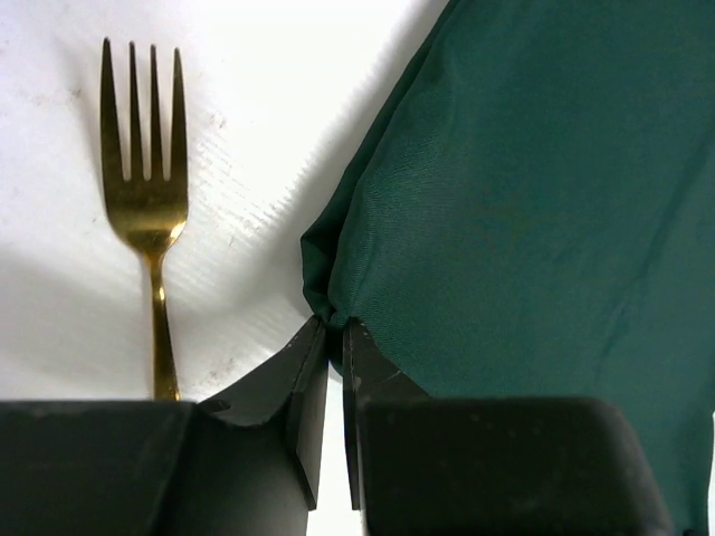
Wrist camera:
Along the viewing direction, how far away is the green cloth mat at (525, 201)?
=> 8.7 in
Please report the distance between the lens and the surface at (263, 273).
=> 6.0 in
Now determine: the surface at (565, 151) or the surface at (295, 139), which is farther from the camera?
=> the surface at (565, 151)
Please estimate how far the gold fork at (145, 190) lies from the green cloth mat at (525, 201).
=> 6.9 in
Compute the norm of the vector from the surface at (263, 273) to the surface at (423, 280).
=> 2.8 in
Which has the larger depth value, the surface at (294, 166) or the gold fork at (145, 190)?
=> the surface at (294, 166)
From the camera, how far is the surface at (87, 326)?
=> 5.0 in
